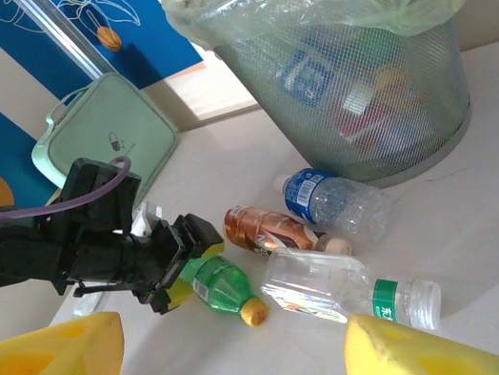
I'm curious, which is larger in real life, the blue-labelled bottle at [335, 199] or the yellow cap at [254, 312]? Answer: The blue-labelled bottle
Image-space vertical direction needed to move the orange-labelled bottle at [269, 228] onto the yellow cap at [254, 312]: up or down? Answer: Down
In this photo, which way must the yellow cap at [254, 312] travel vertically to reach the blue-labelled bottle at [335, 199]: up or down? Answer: Up
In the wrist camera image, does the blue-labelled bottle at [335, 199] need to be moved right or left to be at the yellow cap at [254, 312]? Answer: Left
